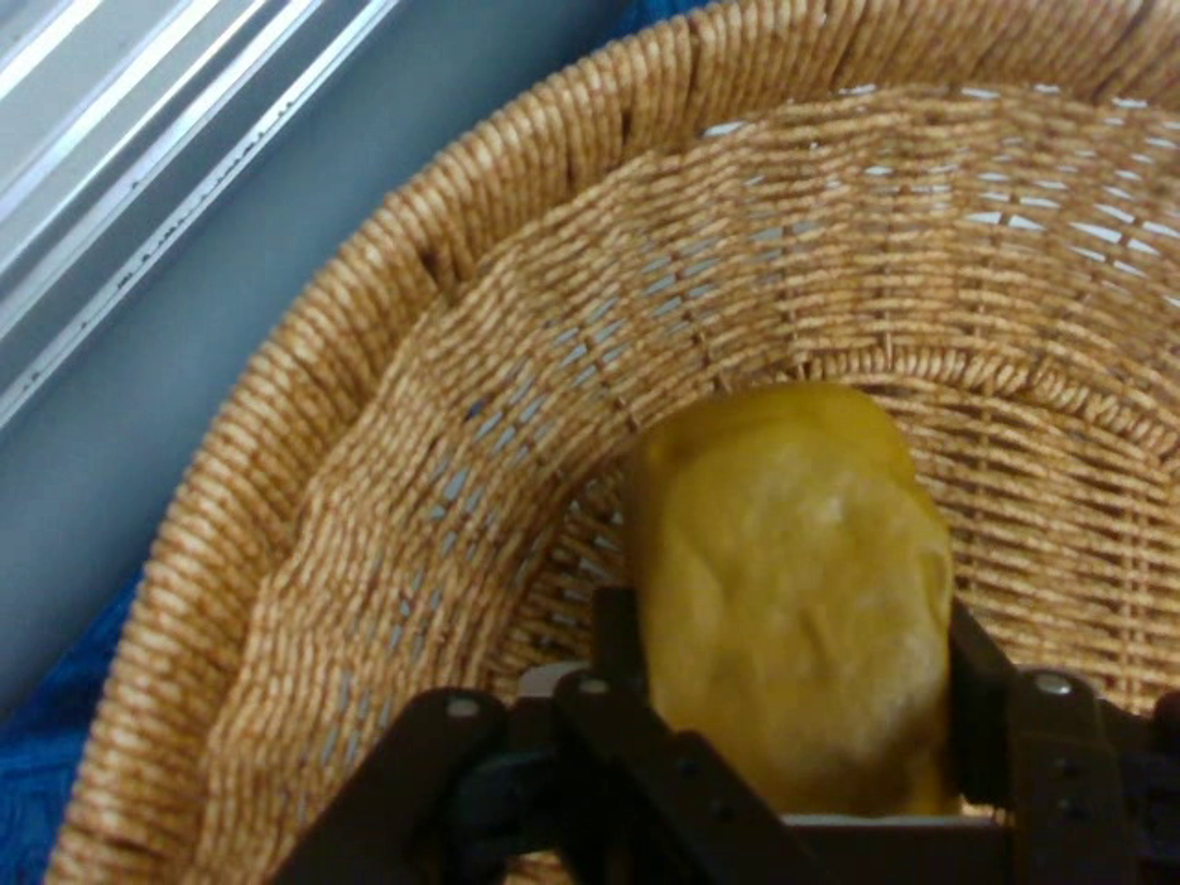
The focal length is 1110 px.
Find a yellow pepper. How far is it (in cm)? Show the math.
Position in the image: (795, 589)
Edges: (638, 604), (951, 596)
Apparent span = √((951 − 638)² + (604 − 596)²) = 313 px
Real span ≈ 4.2 cm
Depth = focal length × real span / apparent span = 1110 × 4.2 / 313 = 14.9 cm
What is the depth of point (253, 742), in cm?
17.6
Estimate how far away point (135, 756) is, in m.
0.15
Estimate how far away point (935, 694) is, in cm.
14.6
